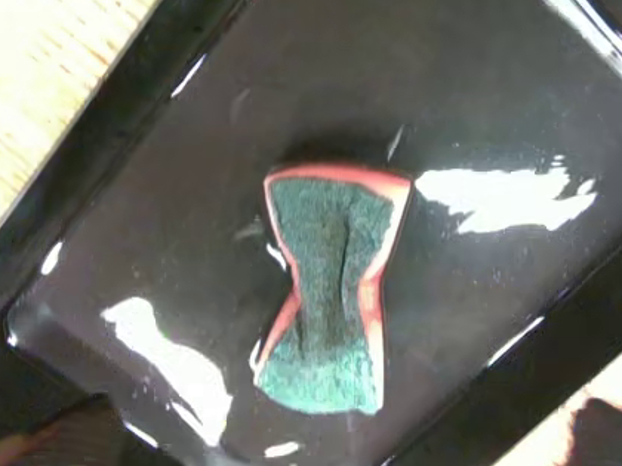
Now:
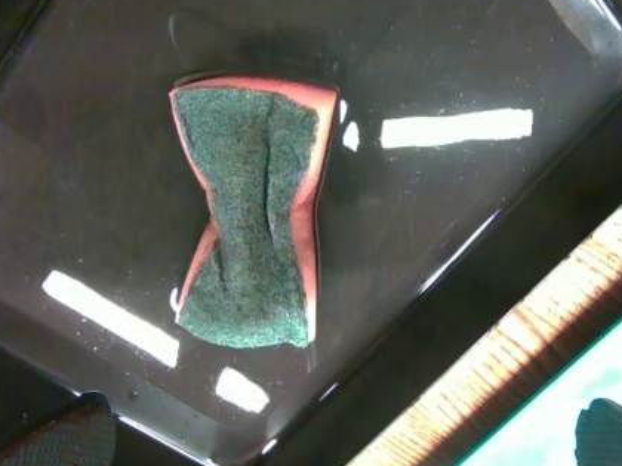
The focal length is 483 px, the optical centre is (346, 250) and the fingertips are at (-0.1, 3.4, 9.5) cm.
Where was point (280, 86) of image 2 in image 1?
[362, 177]
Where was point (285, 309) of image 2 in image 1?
[355, 378]
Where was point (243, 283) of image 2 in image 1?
[319, 353]
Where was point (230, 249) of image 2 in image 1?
[310, 322]
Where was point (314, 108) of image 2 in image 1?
[391, 198]
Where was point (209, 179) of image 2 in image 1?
[295, 257]
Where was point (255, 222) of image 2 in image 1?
[332, 297]
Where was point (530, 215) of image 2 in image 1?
[595, 297]
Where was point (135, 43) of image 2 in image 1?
[236, 135]
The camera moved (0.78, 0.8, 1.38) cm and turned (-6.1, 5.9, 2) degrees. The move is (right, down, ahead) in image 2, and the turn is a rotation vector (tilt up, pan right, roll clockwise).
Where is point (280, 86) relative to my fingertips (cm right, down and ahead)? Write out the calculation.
Match in image 1: (362, 177)
Lens distortion: small
Corrected for the turn = (362, 177) rotated by (6.1, -5.9, -2) degrees = (308, 123)
Parallax in y = 123 - 86 = 37 px
Pixels from centre = 123 - 250 = -127 px
Depth = (focal length * move down - pixels from centre * move ahead) / parallax = (483 * 0.8 - (-127) * 1.38) / 37 = (386.4 - (-175.26)) / 37 = 561.66 / 37 = 15.2 cm
Right of the camera = (x - centre x) * depth / focal length = (280 - 346) * 15.2 / 483 = -2.1 cm
Down from the camera = (y - centre y) * depth / focal length = (86 - 250) * 15.2 / 483 = -5.2 cm
Offset = (right, down, depth) - fingertips = (-2.1, -5.2, 15.2) - (-0.1, 3.4, 9.5) = (-2.0, -8.6, 5.7) cm
Would closing now pinch that exact spot? no
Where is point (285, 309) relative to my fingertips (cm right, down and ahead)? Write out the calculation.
Match in image 1: (355, 378)
Lens distortion: small
Corrected for the turn = (355, 378) rotated by (6.1, -5.9, -2) degrees = (309, 325)
Parallax in x = 309 - 285 = 24 px
Pixels from centre = 309 - 346 = -37 px
Depth = (focal length * move right - pixels from centre * move ahead) / parallax = (483 * 0.78 - (-37) * 1.38) / 24 = (376.74 - (-51.06)) / 24 = 427.8 / 24 = 17.8 cm
Right of the camera = (x - centre x) * depth / focal length = (285 - 346) * 17.8 / 483 = -2.2 cm
Down from the camera = (y - centre y) * depth / focal length = (309 - 250) * 17.8 / 483 = 2.2 cm
Offset = (right, down, depth) - fingertips = (-2.2, 2.2, 17.8) - (-0.1, 3.4, 9.5) = (-2.1, -1.2, 8.3) cm
Would closing now pinch that exact spot? no
